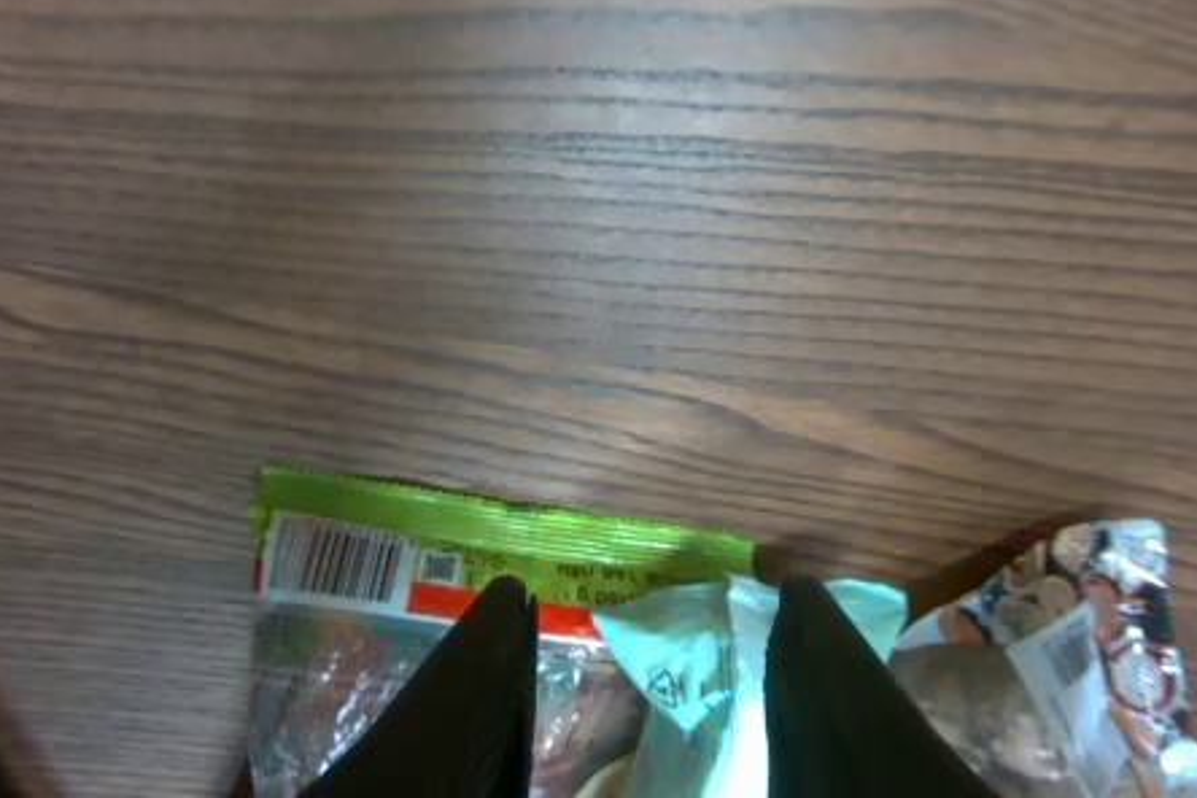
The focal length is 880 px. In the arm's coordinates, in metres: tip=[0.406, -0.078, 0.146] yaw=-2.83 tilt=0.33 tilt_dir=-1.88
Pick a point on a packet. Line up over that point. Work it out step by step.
Packet: pixel (381, 551)
Where the gripper would land: (528, 334)
Gap right in the picture: about -0.042 m
Gap up in the picture: about -0.055 m
Picture right, in the arm's axes = (cos(yaw), sin(yaw)) = (cos(-2.83), sin(-2.83)) = (-0.952, -0.307)
Picture up, in the arm's axes = (-sin(yaw), cos(yaw)) = (0.307, -0.952)
Move = gap right * picture right + gap up * picture up = -0.042 * (-0.952, -0.307) + (-0.055) * (0.307, -0.952) = (0.023, 0.065) m
Goal = tip + move = (0.406, -0.078) + (0.023, 0.065) = (0.429, -0.013) m
Distance to move = sqrt(0.023^2 + 0.065^2) = 0.069 m
Lined up before moving (within 0.02 m)? 0.069 >= 0.02, so no
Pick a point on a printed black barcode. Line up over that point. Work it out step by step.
Printed black barcode: pixel (1071, 651)
Where the gripper would land: (528, 334)
Gap right in the picture: about 0.163 m
Gap up in the picture: about -0.101 m
Picture right, in the arm's axes = (cos(yaw), sin(yaw)) = (cos(-2.83), sin(-2.83)) = (-0.952, -0.307)
Picture up, in the arm's axes = (-sin(yaw), cos(yaw)) = (0.307, -0.952)
Move = gap right * picture right + gap up * picture up = 0.163 * (-0.952, -0.307) + (-0.101) * (0.307, -0.952) = (-0.186, 0.046) m
Goal = tip + move = (0.406, -0.078) + (-0.186, 0.046) = (0.220, -0.032) m
Distance to move = sqrt((-0.186)^2 + 0.046^2) = 0.192 m
Lined up before moving (within 0.02 m)? 0.192 >= 0.02, so no
